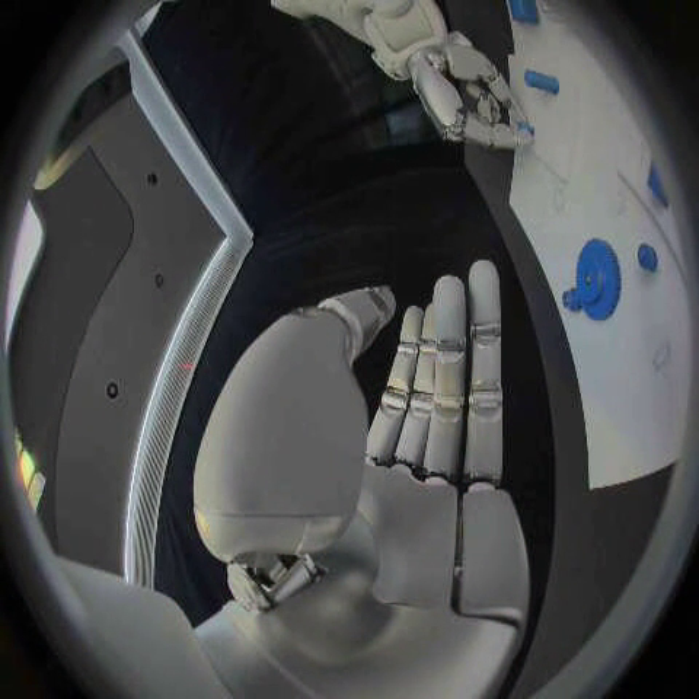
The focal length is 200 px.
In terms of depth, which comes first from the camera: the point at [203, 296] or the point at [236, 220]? In the comparison between the point at [203, 296] and the point at [236, 220], the closer to the camera is the point at [203, 296].
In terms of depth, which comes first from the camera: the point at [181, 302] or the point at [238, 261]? In the comparison between the point at [181, 302] and the point at [238, 261], the closer to the camera is the point at [181, 302].
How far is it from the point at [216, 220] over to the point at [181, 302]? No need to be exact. The distance separating the point at [216, 220] and the point at [181, 302] is roughly 0.6 m.
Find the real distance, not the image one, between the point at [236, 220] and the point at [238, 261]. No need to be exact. The point at [236, 220] and the point at [238, 261] sit about 0.3 m from each other.
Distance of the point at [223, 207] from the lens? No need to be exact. The point at [223, 207] lies at roughly 1.3 m from the camera.
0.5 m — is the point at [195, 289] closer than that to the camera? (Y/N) N
